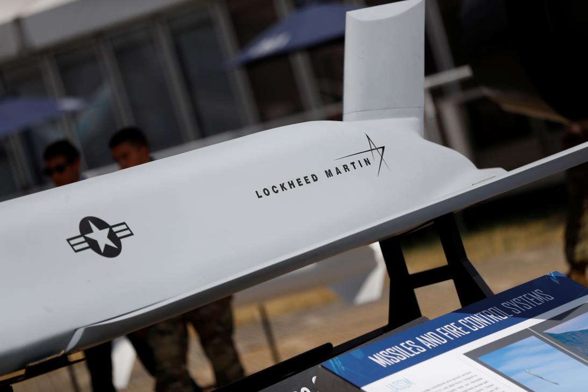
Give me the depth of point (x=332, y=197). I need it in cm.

342

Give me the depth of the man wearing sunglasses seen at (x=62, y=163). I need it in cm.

464

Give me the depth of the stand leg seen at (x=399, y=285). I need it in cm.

361

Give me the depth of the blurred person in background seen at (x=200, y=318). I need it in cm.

477

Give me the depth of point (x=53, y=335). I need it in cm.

311

